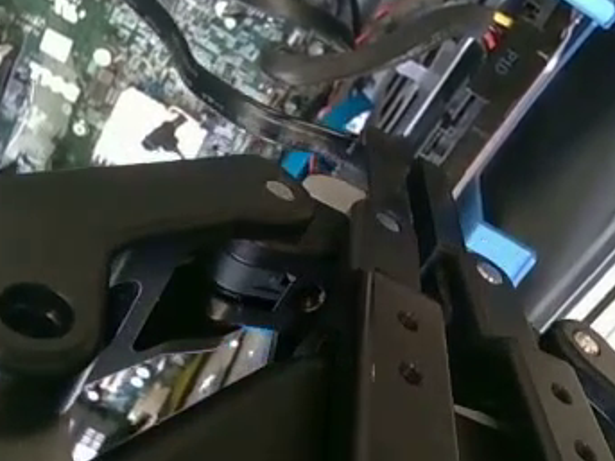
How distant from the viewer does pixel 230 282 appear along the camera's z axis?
10.9 cm

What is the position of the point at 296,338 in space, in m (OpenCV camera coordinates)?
(-0.002, 0.017, 0.114)

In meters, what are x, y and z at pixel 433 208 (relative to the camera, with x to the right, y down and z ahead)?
(0.025, -0.004, 0.140)

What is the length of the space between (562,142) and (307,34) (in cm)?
12.6

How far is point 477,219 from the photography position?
0.691 ft

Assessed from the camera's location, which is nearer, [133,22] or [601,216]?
[601,216]

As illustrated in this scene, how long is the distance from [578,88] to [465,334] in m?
0.213

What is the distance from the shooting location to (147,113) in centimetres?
35.3

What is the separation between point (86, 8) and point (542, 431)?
1.030 ft

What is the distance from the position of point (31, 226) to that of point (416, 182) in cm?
8.9

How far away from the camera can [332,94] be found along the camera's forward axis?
12.22 inches

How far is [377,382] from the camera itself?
8.1 cm

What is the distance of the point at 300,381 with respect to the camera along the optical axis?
88 millimetres

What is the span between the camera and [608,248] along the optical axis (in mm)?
204

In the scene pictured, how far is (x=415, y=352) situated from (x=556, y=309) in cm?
14.1

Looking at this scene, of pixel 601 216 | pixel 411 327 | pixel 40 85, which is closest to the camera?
pixel 411 327

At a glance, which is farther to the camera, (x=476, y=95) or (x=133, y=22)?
(x=133, y=22)

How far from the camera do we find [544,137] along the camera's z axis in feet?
0.970

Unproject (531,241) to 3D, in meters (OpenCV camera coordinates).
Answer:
(0.083, 0.004, 0.256)

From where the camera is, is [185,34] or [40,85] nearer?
[185,34]

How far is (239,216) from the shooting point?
0.344 feet

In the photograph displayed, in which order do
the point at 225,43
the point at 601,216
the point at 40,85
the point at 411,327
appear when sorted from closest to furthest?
the point at 411,327
the point at 601,216
the point at 225,43
the point at 40,85

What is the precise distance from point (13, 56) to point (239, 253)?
11.56 inches
